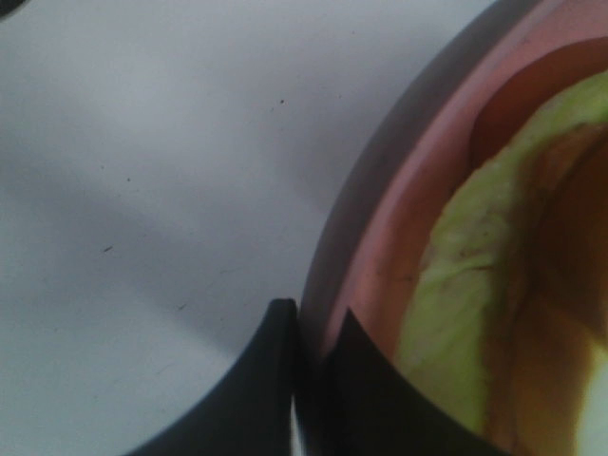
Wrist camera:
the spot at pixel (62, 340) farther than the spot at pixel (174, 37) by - 0.041 m
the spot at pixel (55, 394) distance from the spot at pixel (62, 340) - 0.035 m
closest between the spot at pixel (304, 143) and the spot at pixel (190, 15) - the spot at pixel (190, 15)
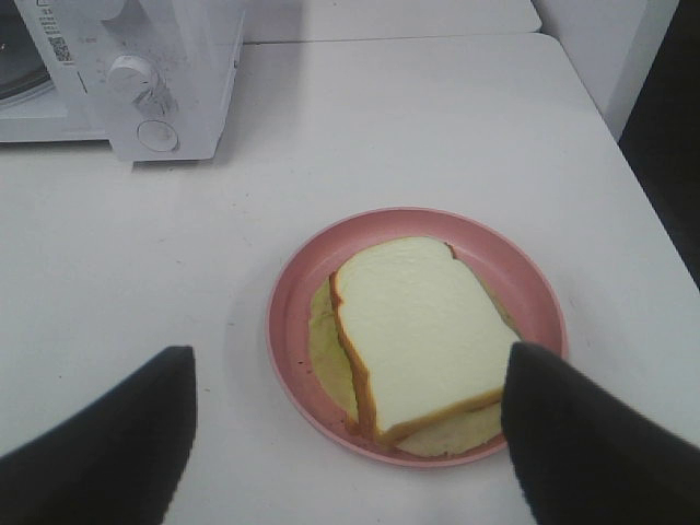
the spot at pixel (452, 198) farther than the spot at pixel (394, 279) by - 0.122 m
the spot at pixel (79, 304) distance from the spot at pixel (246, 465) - 0.196 m
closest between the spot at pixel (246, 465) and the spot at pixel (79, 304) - the spot at pixel (246, 465)
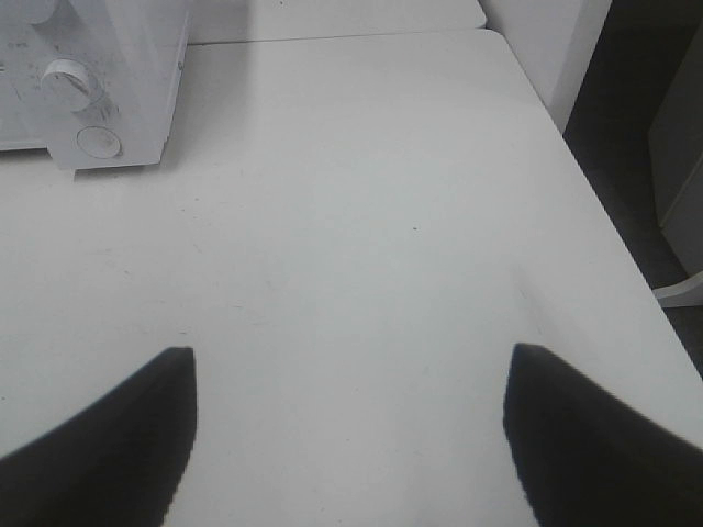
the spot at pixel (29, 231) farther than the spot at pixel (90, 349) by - 0.080 m
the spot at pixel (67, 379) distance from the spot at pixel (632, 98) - 1.794 m
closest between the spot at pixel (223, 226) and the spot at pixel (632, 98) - the spot at pixel (223, 226)
